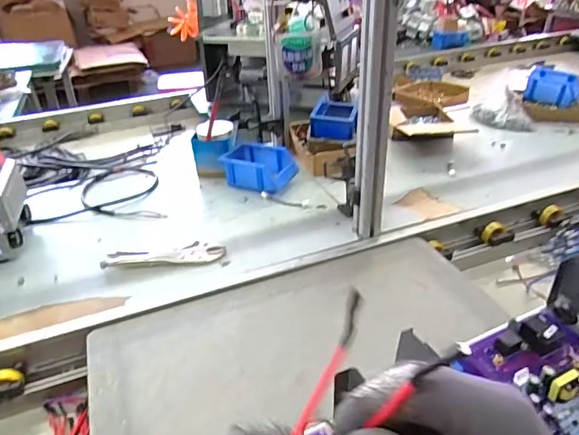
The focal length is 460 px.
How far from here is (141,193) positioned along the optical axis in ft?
3.47

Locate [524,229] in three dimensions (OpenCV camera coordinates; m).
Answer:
(0.483, 0.024, 0.943)

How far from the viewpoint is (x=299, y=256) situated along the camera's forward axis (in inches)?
31.88

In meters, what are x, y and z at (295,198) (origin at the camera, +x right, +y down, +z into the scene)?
(0.014, -0.041, 0.983)

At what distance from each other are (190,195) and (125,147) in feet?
2.00

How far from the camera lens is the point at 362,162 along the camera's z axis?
0.78 metres

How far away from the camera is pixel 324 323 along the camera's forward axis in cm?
68.8

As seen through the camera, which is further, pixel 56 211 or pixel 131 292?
pixel 56 211

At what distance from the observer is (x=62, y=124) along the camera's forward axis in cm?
156.5

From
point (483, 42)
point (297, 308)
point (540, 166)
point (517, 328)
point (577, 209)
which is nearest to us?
point (517, 328)

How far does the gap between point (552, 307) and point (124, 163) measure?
1.20m

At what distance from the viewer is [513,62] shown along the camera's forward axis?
2.20m

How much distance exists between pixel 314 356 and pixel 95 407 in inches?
11.65

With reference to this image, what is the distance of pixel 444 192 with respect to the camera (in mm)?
988

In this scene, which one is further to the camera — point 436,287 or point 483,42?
point 483,42

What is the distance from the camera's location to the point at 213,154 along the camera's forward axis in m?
1.05

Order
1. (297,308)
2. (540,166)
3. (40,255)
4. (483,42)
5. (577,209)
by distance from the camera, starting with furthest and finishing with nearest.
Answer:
(483,42) → (540,166) → (577,209) → (40,255) → (297,308)

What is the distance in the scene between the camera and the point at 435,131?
3.670ft

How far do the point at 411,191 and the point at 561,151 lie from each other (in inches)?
19.16

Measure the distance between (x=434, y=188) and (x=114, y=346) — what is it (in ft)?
2.35

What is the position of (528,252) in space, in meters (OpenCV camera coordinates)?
(0.478, 0.070, 0.918)

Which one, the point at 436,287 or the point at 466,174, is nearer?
the point at 436,287

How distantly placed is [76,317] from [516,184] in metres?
0.93
